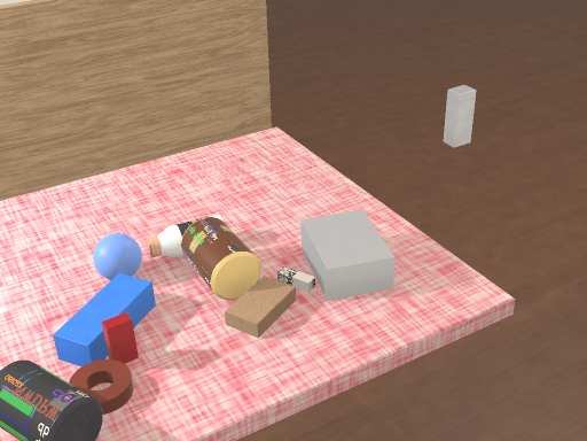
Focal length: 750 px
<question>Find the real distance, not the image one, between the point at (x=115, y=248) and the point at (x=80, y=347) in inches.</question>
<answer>6.8 inches</answer>
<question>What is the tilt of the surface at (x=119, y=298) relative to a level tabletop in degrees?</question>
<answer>0°</answer>
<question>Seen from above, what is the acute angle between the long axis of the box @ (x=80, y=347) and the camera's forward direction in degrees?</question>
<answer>25°</answer>
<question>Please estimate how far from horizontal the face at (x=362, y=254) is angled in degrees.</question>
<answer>0°</answer>
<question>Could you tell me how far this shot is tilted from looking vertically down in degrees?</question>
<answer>58°</answer>
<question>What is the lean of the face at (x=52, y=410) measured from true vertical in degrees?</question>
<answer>69°</answer>
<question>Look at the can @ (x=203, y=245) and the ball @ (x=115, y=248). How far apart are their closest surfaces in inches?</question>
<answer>2.2 inches</answer>
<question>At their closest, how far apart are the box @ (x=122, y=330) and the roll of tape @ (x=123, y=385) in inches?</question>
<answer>0.2 inches</answer>
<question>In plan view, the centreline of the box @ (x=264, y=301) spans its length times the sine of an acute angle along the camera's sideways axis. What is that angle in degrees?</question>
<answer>33°</answer>
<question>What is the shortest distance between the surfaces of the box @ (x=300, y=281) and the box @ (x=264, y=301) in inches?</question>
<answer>0.9 inches</answer>
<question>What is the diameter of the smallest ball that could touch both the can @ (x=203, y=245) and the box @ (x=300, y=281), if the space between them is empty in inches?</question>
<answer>1.2 inches</answer>
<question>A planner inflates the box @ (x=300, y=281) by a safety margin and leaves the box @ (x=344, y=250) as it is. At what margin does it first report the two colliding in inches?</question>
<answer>0.2 inches</answer>
